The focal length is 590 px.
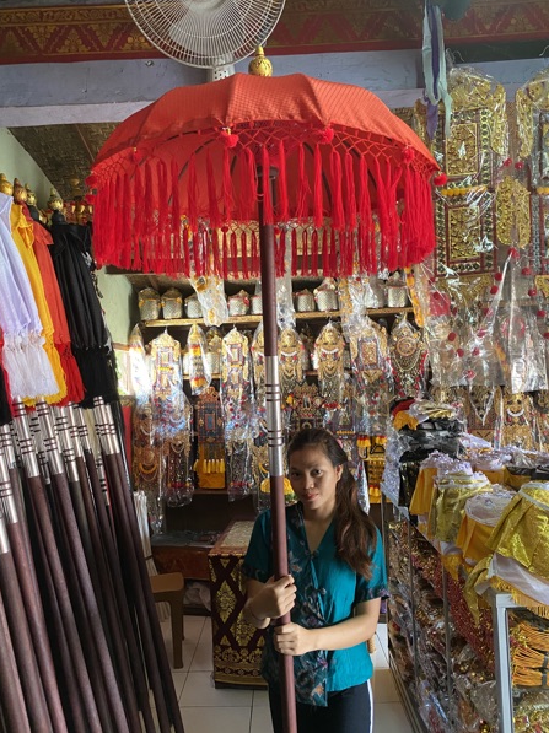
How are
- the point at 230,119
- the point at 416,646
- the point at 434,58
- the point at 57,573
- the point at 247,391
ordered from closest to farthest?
the point at 230,119 < the point at 57,573 < the point at 434,58 < the point at 416,646 < the point at 247,391

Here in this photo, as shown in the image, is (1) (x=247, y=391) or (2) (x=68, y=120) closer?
(2) (x=68, y=120)

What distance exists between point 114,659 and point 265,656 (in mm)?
594

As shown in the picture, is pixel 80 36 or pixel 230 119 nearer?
pixel 230 119

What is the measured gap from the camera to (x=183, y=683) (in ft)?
10.4

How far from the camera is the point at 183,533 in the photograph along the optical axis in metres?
4.59

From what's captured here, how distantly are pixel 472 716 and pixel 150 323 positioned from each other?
3.55 m

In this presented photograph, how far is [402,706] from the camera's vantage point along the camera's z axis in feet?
9.19

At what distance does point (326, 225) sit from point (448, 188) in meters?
1.01

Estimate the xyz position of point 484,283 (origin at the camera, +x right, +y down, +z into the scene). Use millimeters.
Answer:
(896, -356, 2526)

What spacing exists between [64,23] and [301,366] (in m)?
2.66

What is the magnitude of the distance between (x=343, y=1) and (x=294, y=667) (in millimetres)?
2327

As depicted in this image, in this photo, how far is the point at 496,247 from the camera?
250 centimetres

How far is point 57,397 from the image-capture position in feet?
6.30

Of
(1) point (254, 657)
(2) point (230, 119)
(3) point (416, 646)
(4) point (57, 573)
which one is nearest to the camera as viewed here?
(2) point (230, 119)

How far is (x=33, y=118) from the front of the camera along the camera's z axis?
237 centimetres

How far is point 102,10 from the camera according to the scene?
231cm

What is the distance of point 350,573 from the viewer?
145 centimetres

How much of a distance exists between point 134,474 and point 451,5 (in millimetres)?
3577

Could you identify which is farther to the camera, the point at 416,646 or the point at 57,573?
the point at 416,646

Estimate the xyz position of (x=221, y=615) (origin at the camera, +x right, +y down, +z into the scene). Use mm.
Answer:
(-279, 1319, 3114)

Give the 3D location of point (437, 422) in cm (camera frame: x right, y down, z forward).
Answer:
(71, 24, 256)

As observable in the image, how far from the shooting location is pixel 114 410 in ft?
8.38
